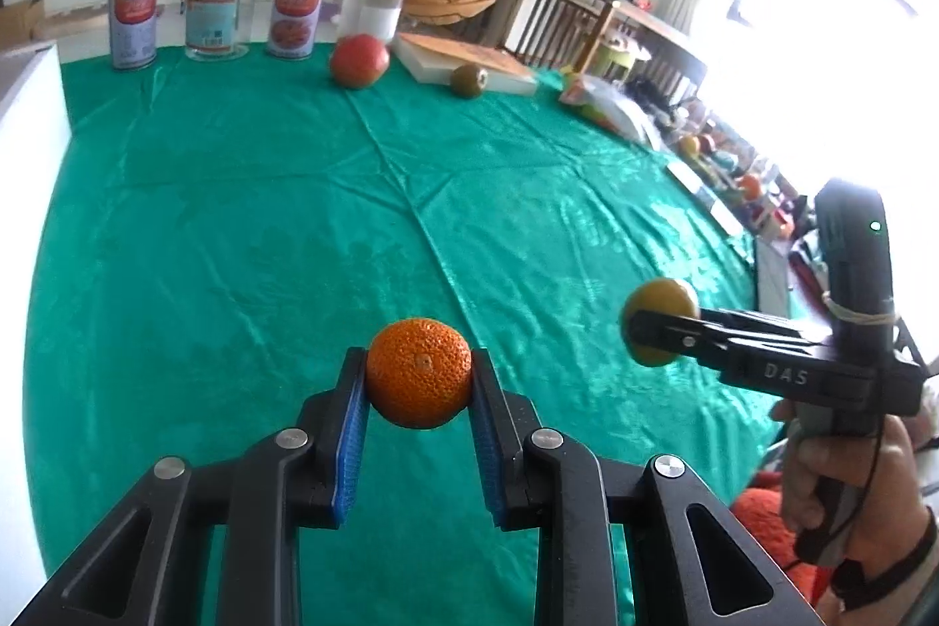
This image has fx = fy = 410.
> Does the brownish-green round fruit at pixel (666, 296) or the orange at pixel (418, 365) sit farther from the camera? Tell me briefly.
It would be the brownish-green round fruit.
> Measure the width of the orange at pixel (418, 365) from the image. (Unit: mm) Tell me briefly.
29 mm or so.
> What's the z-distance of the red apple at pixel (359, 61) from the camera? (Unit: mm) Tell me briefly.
Roughly 417 mm from the viewpoint.
